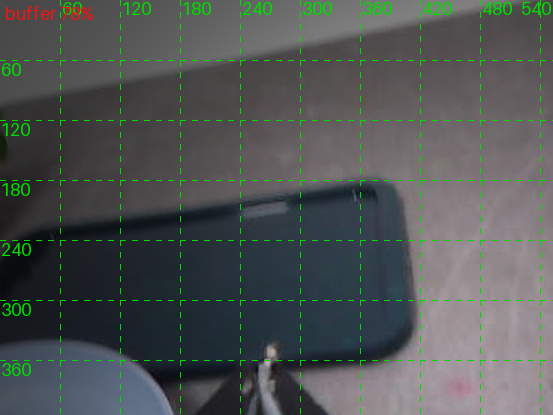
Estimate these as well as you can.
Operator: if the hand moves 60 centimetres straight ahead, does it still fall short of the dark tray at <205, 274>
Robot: no
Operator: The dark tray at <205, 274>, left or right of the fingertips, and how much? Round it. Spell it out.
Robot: three centimetres left
